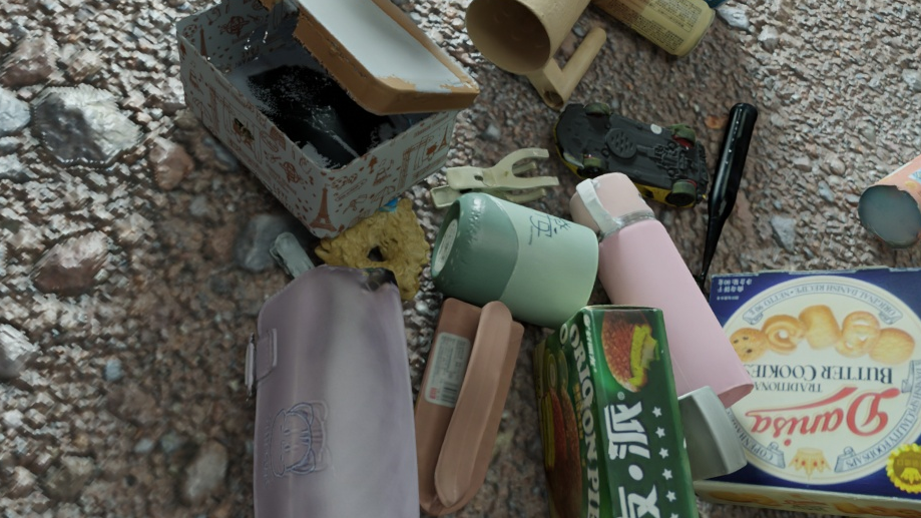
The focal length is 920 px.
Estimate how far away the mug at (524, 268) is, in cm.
70.0
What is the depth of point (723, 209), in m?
0.814
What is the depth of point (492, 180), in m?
0.729
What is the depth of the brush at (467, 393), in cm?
63.1
